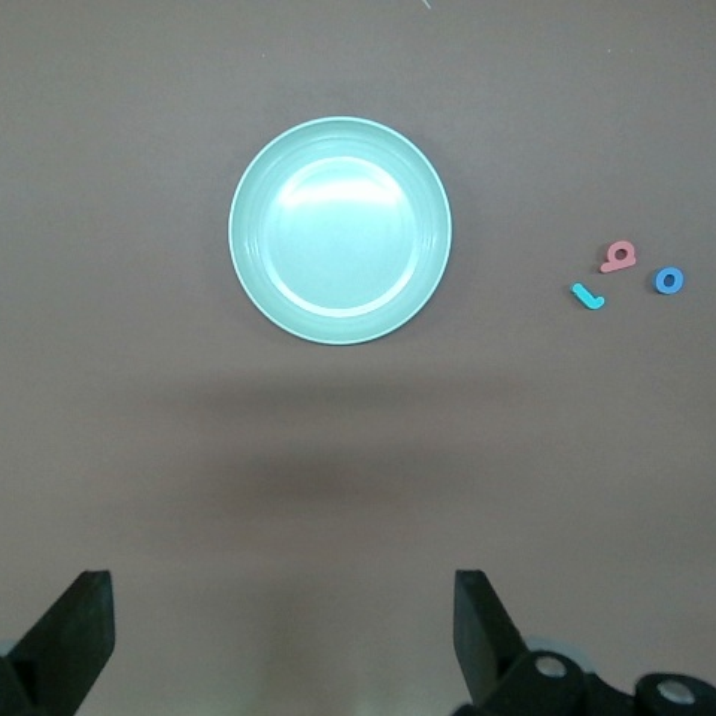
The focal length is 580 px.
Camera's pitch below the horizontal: 80°
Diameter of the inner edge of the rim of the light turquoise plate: 18.5 cm
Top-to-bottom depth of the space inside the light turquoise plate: 1.7 cm
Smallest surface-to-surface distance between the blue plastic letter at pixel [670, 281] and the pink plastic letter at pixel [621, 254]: 2.4 cm
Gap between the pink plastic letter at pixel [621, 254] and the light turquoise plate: 14.5 cm
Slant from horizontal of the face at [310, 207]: 1°
